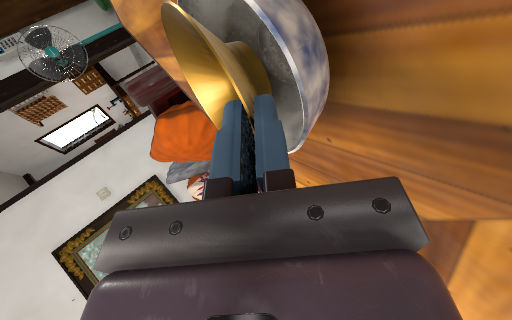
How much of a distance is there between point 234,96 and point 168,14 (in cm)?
7.2

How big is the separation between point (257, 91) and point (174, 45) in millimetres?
83

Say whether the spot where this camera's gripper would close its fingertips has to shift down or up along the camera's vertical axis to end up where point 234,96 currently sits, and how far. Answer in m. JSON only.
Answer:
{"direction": "up", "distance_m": 0.032}

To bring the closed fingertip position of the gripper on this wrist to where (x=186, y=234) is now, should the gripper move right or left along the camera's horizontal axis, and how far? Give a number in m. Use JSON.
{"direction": "left", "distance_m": 0.021}

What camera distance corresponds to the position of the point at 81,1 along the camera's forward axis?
7.570ft

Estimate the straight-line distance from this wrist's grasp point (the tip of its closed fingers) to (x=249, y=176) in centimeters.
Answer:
4.1

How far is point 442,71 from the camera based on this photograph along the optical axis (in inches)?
4.29

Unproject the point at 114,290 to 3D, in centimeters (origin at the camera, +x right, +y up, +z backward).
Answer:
(-3.9, -3.6, -6.0)

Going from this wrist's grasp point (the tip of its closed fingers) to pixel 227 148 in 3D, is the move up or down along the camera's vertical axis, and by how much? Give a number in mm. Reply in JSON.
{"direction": "down", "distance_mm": 17}

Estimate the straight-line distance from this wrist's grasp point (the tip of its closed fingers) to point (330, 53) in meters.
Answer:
0.076

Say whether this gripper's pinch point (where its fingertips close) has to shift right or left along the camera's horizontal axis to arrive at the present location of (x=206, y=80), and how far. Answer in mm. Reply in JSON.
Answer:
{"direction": "left", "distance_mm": 42}

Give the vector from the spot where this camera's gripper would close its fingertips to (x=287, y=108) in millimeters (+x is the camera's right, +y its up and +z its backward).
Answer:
(30, 26, -70)

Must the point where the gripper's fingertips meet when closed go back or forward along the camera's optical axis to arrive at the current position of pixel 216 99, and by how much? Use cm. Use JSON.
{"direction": "forward", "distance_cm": 6.7}

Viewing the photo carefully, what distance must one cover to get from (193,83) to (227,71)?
0.365 ft

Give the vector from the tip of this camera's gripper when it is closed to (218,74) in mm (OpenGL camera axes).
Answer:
(-30, 48, -47)

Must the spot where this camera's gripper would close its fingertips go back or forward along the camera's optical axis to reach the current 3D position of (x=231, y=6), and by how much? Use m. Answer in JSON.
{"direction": "forward", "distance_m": 0.034}

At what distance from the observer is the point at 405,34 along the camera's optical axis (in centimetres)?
11.0

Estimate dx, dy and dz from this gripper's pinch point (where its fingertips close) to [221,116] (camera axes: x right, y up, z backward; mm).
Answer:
(-32, 19, -73)

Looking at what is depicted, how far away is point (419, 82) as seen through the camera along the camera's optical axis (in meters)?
0.120

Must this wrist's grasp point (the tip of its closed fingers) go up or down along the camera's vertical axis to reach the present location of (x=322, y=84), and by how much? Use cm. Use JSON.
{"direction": "up", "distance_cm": 2.2}
